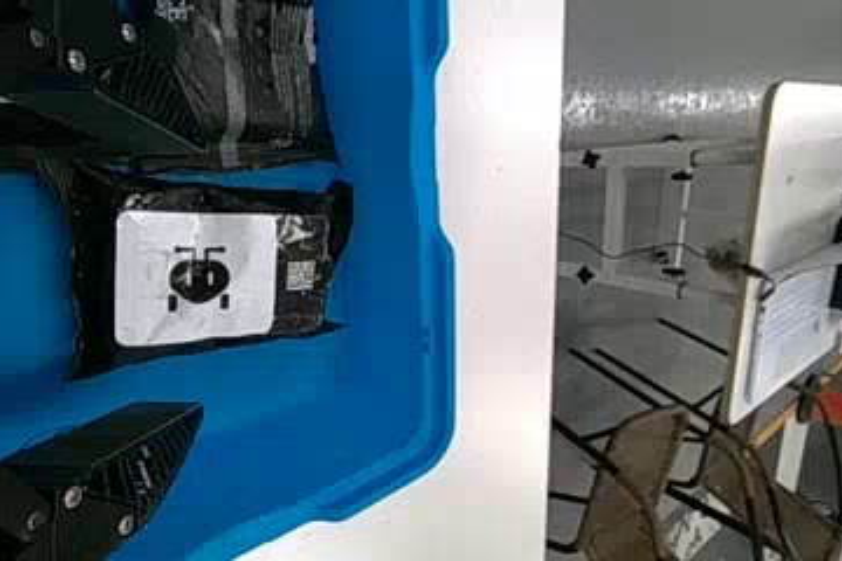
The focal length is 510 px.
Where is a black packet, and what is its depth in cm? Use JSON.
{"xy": [204, 260], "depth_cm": 21.9}
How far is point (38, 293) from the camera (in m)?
0.21
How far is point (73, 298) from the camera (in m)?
0.21
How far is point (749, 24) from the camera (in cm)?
218.6
